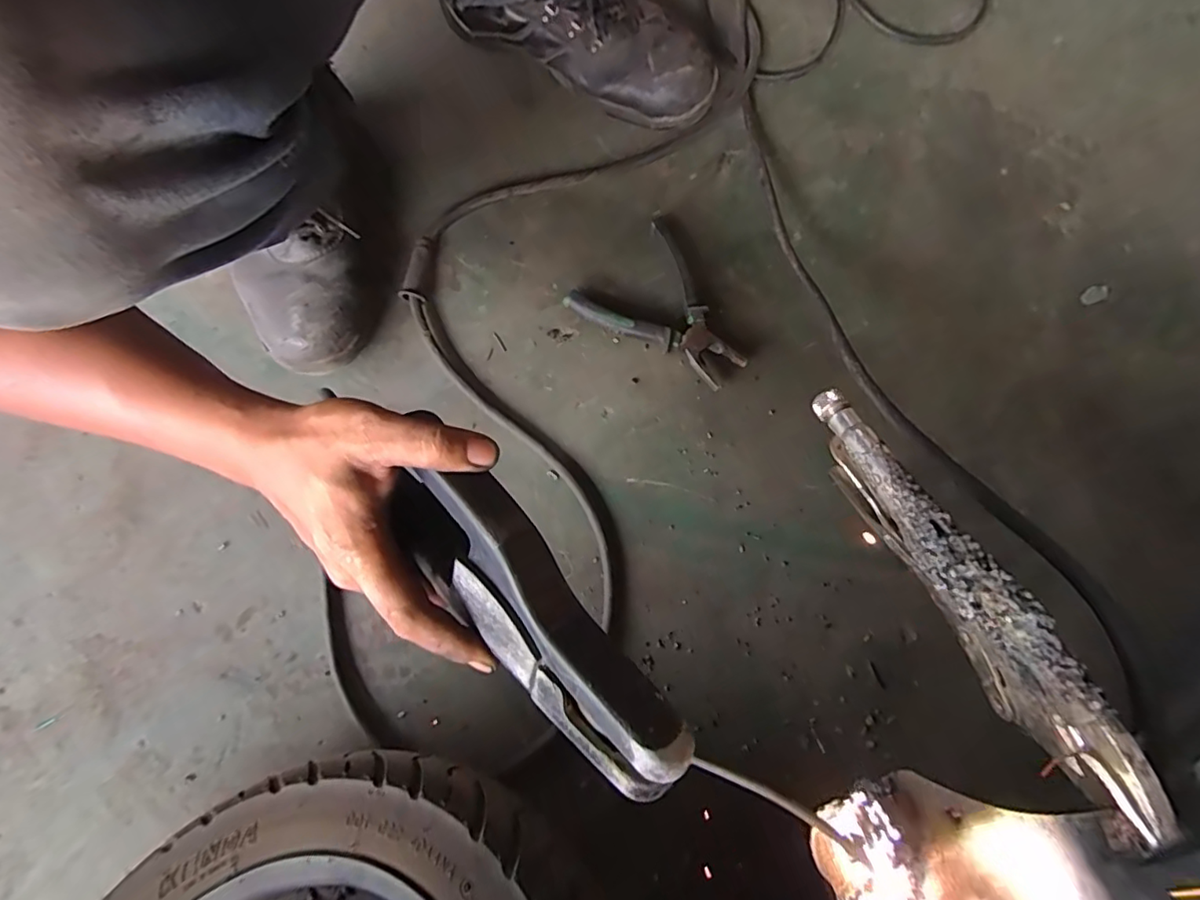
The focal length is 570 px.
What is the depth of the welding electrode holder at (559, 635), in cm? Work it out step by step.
Opposite edges: (409, 470), (660, 797)
Physical span across the view ≈ 18.6 cm
Span in the image = sqrt((660 - 409)^2 + (797 - 470)^2) = 412 px
Distance = focal length * physical span / span in the image = 570 * 18.6 / 412 = 25.7 cm
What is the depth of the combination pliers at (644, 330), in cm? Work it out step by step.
Opposite edges: (564, 299), (747, 364)
Physical span across the view ≈ 18.3 cm
Span in the image = sqrt((747 - 564)^2 + (364 - 299)^2) = 194 px
Distance = focal length * physical span / span in the image = 570 * 18.3 / 194 = 53.8 cm
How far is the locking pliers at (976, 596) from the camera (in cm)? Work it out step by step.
Opposite edges: (832, 390), (1156, 854)
Physical span across the view ≈ 26.2 cm
Span in the image = sqrt((1156 - 832)^2 + (854 - 390)^2) = 566 px
Distance = focal length * physical span / span in the image = 570 * 26.2 / 566 = 26.4 cm
